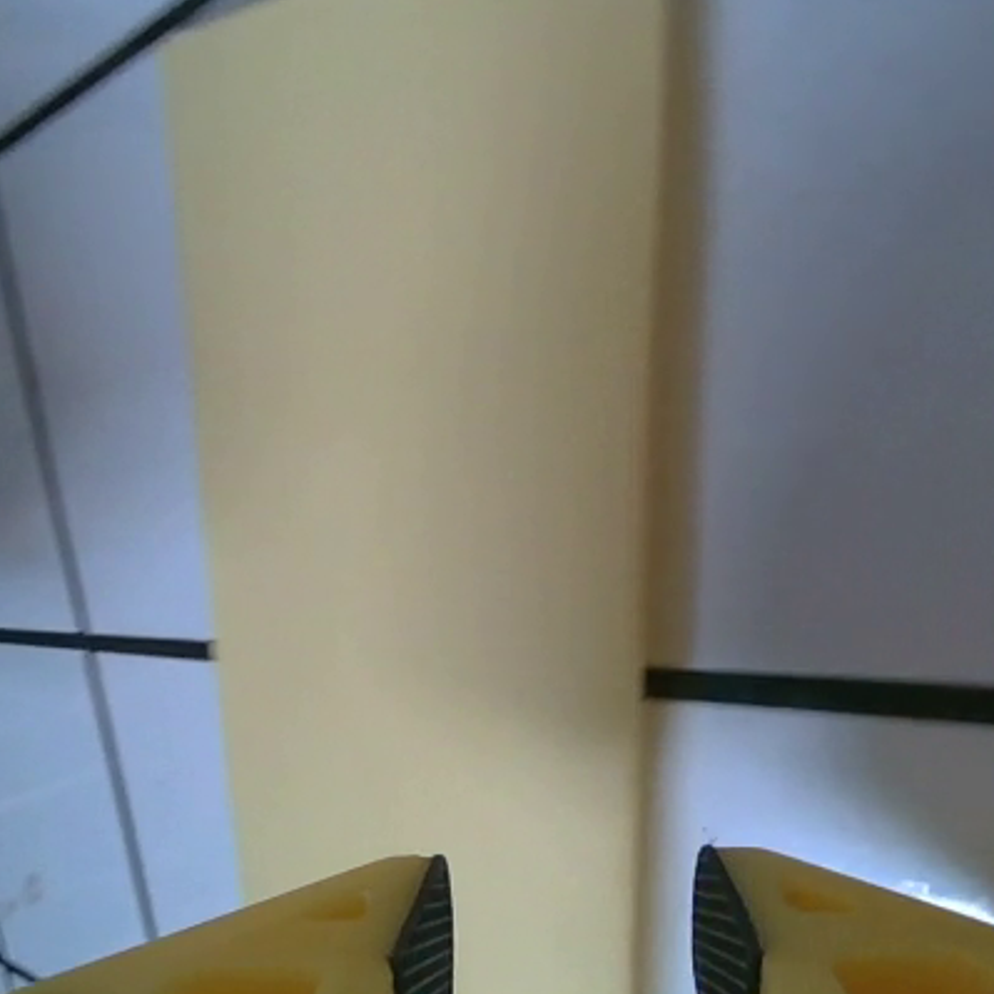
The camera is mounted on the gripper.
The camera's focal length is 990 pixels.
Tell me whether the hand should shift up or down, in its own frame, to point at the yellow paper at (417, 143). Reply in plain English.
In the gripper's frame, the vertical direction toward the yellow paper at (417, 143) is up.
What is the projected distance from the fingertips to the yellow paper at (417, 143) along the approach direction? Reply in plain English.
The forward offset of the yellow paper at (417, 143) from the gripper's fingertips along the approach axis is 6.2 centimeters.
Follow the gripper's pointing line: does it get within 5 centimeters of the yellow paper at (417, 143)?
no
